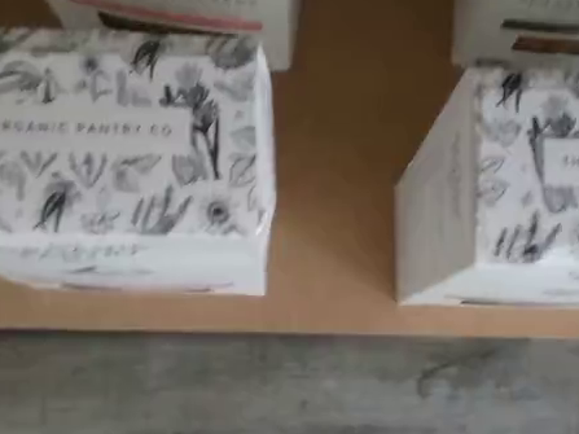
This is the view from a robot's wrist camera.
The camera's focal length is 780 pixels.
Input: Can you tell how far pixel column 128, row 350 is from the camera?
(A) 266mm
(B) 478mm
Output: B
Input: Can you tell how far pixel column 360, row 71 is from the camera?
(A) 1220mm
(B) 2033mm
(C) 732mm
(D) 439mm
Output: D
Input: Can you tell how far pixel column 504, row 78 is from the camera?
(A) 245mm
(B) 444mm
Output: A
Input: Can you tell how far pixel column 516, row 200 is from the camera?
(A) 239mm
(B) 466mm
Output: A
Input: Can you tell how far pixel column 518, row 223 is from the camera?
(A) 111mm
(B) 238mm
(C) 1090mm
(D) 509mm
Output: B
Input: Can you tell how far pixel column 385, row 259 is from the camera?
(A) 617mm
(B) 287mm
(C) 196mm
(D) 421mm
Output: D
